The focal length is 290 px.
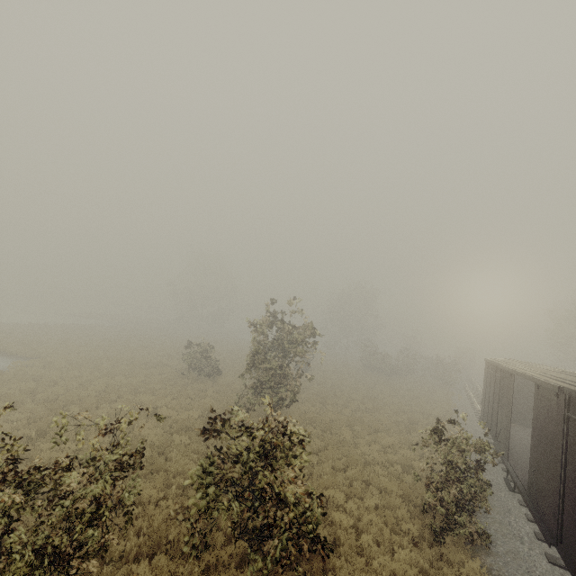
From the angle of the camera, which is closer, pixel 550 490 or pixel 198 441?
pixel 550 490

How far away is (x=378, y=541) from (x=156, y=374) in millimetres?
17932

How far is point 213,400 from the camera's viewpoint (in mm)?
17703

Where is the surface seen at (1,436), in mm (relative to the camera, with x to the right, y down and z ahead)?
(-10249, 5293, 10297)

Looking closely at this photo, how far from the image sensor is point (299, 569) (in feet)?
19.8

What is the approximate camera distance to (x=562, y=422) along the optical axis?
6914 mm

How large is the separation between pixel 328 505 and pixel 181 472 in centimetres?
510

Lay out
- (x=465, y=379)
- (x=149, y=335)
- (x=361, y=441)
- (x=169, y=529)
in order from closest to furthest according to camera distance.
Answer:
(x=169, y=529) < (x=361, y=441) < (x=149, y=335) < (x=465, y=379)

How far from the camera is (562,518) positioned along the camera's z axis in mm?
6434

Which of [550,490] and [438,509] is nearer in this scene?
[550,490]

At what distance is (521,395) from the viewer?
679 inches

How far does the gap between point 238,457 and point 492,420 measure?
46.0ft

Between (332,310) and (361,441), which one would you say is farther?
(332,310)

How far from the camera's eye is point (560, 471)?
675 cm

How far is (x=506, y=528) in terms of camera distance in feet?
30.2

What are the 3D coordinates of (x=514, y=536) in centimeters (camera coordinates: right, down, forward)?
(695, 764, 884)

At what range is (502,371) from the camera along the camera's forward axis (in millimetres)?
13148

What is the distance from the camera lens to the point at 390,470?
40.4 feet

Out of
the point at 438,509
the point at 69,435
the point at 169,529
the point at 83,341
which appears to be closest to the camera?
the point at 169,529

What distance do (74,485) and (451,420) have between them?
983 cm

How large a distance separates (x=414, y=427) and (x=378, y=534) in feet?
37.5
